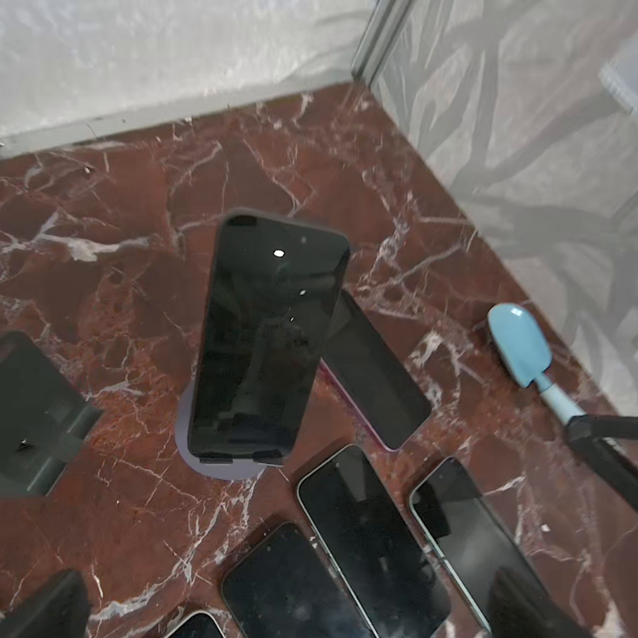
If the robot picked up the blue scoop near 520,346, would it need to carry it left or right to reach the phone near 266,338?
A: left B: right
A: left
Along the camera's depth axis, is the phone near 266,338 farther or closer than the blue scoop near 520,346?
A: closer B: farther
A: closer
